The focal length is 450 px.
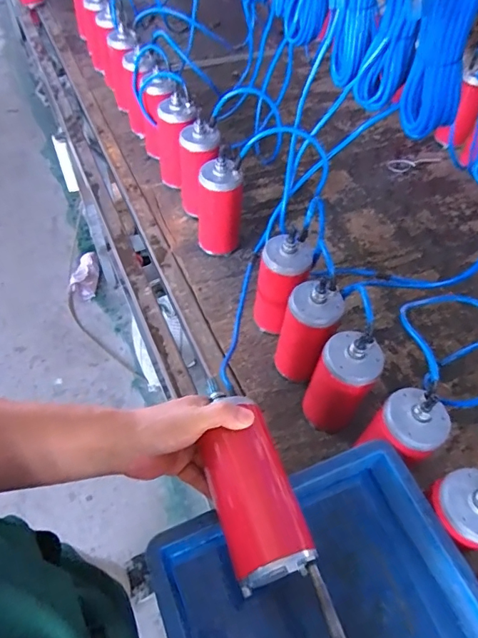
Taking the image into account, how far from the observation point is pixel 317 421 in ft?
2.26

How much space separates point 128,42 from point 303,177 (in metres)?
0.61

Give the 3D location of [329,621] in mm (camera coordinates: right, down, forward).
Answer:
(77, 255, 381)

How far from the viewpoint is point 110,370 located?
5.266 ft

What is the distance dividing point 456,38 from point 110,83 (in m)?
0.99

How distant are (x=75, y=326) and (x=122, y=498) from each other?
64.1cm

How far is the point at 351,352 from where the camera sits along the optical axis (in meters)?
0.56

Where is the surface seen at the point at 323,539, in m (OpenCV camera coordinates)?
(0.108, 0.283, 0.579)

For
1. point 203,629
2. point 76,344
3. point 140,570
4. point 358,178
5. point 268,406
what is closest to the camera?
point 203,629

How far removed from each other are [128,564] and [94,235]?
41.79 inches

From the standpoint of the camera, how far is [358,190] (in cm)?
100.3

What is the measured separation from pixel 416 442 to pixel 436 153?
836 millimetres

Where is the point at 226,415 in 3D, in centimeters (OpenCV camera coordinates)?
(-1.2, 9.6, 44.6)

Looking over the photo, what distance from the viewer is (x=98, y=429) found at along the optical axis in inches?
17.13

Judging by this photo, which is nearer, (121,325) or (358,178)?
(358,178)

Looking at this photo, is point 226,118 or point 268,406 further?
point 226,118

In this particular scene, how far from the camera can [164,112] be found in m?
0.86

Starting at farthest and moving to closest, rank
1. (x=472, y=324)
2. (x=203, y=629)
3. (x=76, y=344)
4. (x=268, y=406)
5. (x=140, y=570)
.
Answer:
(x=76, y=344), (x=140, y=570), (x=472, y=324), (x=268, y=406), (x=203, y=629)

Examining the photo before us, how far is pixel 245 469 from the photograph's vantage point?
2.148 ft

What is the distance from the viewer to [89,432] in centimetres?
43.0

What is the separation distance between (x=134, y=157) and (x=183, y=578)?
862 millimetres

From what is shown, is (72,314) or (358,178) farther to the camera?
(72,314)

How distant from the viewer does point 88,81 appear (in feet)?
3.98
